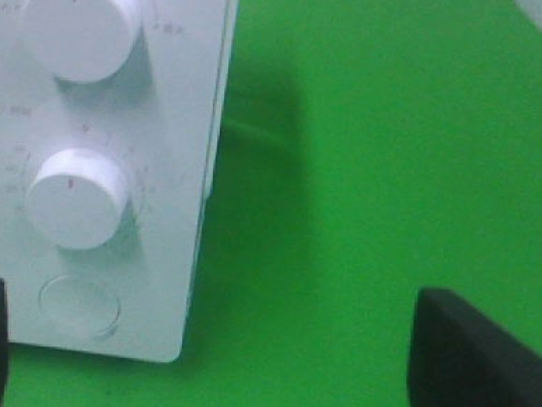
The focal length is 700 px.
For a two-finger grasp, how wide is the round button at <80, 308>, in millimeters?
35mm.
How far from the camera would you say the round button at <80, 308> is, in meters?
0.307m.
